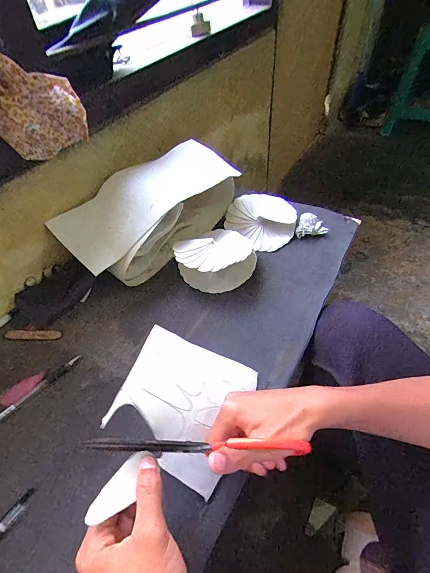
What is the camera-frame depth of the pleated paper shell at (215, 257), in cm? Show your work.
Edges: (180, 274), (254, 250)
Physical size across the view: about 13.9 cm
Size in pixels = sqrt((254 - 180)^2 + (274 - 250)^2) = 78 px
Focal length: about 330 px
Depth = focal length * physical size / size in pixels = 330 * 13.9 / 78 = 58.8 cm
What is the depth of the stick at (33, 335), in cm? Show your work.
Edges: (5, 334), (62, 335)
Physical size across the view: about 9.2 cm
Size in pixels = sqrt((62 - 5)^2 + (335 - 334)^2) = 57 px
Depth = focal length * physical size / size in pixels = 330 * 9.2 / 57 = 53.3 cm
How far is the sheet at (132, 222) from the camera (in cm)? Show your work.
Edges: (79, 262), (224, 159)
Physical size across the view: about 33.9 cm
Size in pixels = sqrt((224 - 79)^2 + (262 - 159)^2) = 178 px
Depth = focal length * physical size / size in pixels = 330 * 33.9 / 178 = 62.8 cm
